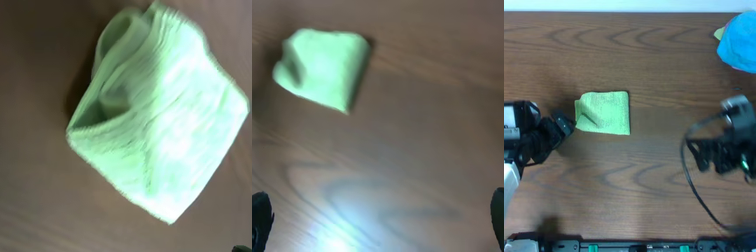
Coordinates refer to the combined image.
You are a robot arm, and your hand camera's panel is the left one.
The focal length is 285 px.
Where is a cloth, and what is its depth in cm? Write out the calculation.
Pixel: (161, 149)
Endpoints: (106, 179), (203, 35)
Size in the image = √((203 - 106)² + (179 - 35)²) = 174 px
True size ≈ 11.9 cm
Depth = focal length × true size / size in the image = 285 × 11.9 / 174 = 19.5 cm
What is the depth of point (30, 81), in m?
0.176
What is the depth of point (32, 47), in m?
0.172
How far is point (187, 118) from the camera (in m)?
0.209
